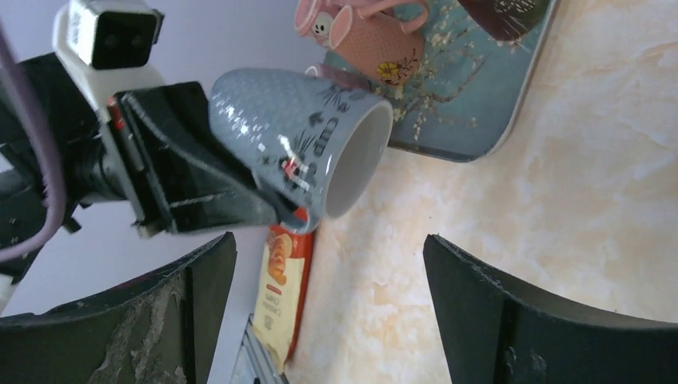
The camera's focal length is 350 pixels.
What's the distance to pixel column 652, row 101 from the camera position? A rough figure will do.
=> About 0.23 m from the camera.
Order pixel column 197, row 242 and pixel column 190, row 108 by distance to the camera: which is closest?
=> Pixel column 190, row 108 is closest.
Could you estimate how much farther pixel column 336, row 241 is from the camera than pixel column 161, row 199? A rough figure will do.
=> Roughly 0.31 m.
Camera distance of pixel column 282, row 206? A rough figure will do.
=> Somewhere near 0.22 m.
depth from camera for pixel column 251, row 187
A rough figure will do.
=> Depth: 0.22 m.
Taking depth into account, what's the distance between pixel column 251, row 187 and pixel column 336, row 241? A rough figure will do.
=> Around 0.34 m, point to point.
